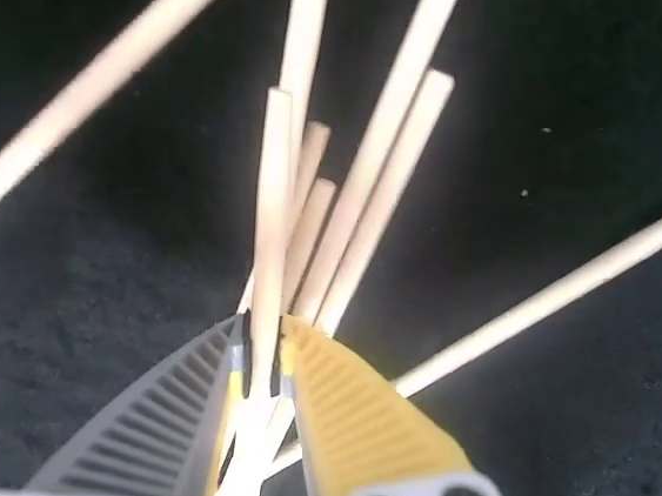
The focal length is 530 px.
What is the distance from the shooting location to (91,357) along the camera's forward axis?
0.468ft

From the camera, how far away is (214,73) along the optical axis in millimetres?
110

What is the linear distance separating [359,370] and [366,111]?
55 mm

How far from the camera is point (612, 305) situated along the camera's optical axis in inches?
5.92

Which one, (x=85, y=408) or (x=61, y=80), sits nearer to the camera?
(x=61, y=80)

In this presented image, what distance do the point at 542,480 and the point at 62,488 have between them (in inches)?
6.44

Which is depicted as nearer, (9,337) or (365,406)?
(365,406)

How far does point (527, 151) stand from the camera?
0.411 ft

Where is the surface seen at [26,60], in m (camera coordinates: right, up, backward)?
(-0.061, 0.037, -0.105)

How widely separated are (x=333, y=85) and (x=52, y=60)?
0.187 feet

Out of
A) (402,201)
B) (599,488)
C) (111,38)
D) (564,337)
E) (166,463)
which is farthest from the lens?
(599,488)

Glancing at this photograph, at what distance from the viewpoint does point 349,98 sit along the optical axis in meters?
0.12

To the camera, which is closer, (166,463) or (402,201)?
(166,463)

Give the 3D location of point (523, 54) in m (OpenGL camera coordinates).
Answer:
(0.040, 0.040, -0.114)

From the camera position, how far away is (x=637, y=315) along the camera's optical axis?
153 millimetres

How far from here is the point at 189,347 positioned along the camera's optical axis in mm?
110

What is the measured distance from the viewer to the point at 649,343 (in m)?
0.16

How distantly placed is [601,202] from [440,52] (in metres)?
0.06

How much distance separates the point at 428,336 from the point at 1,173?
113mm

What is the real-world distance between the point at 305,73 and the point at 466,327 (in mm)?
83

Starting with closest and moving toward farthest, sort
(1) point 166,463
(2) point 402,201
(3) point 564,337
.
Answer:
(1) point 166,463 < (2) point 402,201 < (3) point 564,337

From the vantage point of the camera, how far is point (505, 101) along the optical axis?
0.390 feet

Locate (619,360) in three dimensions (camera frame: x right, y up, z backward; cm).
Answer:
(8.4, -3.3, -16.1)
